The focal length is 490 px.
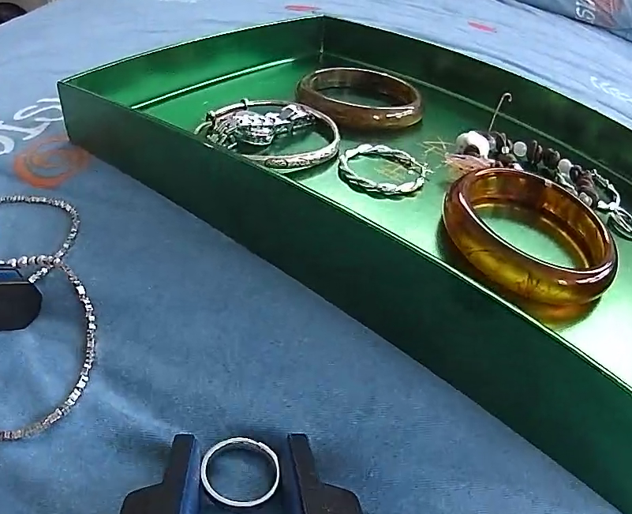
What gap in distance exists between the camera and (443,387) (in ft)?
0.429

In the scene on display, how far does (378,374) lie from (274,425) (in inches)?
1.31

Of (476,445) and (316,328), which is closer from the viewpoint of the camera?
(476,445)

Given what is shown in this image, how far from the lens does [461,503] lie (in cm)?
10.4

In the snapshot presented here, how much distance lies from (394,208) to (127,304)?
112 millimetres

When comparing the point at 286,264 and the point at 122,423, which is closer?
the point at 122,423

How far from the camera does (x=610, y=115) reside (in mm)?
388

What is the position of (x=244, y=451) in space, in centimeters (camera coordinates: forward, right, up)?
(11.1, -1.7, -4.7)

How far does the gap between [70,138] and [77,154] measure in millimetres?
18

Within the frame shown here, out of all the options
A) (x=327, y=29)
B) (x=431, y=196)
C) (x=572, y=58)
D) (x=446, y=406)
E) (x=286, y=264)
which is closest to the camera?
(x=446, y=406)

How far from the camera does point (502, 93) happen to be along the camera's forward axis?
0.950 feet

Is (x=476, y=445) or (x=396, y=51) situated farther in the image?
(x=396, y=51)

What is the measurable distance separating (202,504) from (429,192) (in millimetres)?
160

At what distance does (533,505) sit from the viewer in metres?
0.104

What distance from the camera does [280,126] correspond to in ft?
0.756

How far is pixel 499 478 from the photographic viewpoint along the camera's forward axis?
110 millimetres

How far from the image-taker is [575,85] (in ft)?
1.452

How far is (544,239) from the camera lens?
19.2 centimetres

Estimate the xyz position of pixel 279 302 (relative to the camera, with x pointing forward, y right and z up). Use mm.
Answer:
(151, -11, -14)

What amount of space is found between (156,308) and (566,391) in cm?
12.0

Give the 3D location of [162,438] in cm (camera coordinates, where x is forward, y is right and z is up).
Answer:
(11.2, -3.8, -4.5)

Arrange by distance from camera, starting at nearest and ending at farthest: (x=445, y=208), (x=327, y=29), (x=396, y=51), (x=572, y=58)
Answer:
(x=445, y=208) → (x=396, y=51) → (x=327, y=29) → (x=572, y=58)

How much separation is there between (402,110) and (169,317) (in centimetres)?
17.2
